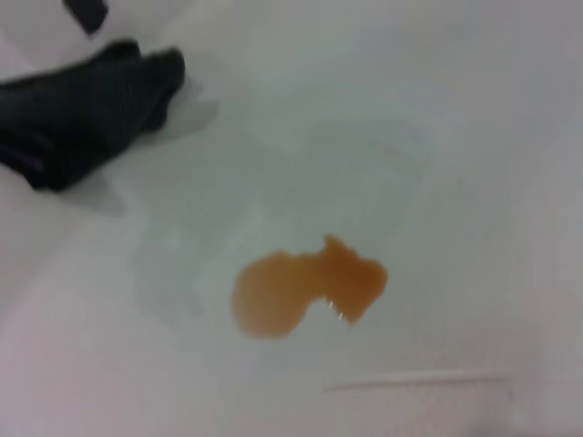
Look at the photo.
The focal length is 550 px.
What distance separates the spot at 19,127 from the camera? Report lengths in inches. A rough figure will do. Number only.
12
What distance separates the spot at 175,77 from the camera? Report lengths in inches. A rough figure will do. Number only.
12
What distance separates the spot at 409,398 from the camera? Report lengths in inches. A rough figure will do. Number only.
10
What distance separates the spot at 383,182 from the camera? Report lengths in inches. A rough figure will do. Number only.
12
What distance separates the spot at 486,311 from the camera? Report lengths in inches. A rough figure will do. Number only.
10
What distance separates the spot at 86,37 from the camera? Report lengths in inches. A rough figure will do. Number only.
15
